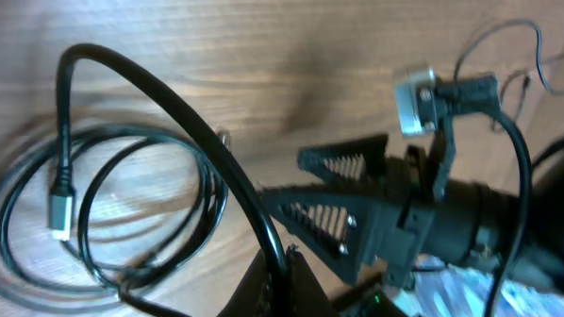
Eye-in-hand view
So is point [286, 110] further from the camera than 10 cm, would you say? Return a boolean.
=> true
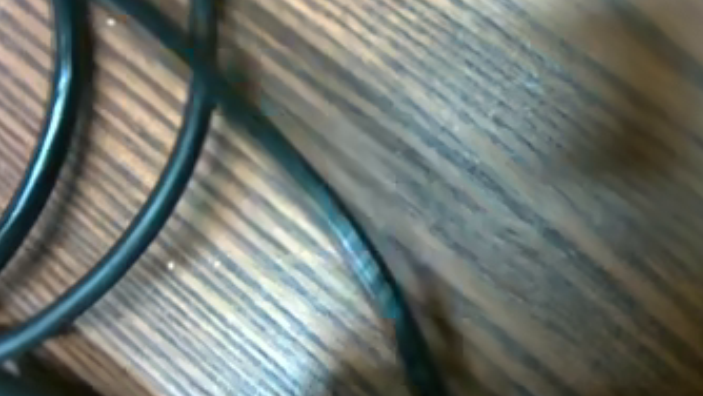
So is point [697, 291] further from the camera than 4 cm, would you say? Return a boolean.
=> true
